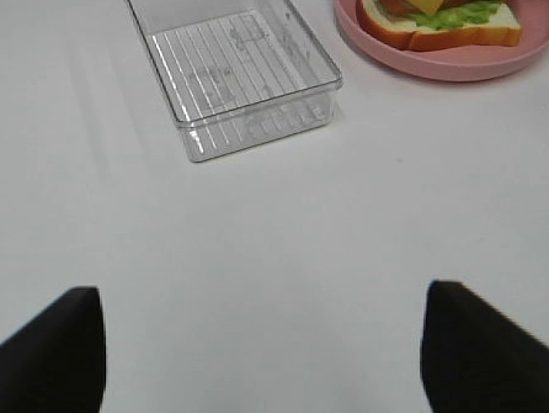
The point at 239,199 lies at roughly 45 cm from the camera.
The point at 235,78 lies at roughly 53 cm from the camera.
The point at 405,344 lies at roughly 38 cm from the camera.
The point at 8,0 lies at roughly 60 cm from the camera.
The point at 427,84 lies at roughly 52 cm from the camera.
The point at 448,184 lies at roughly 46 cm from the camera.
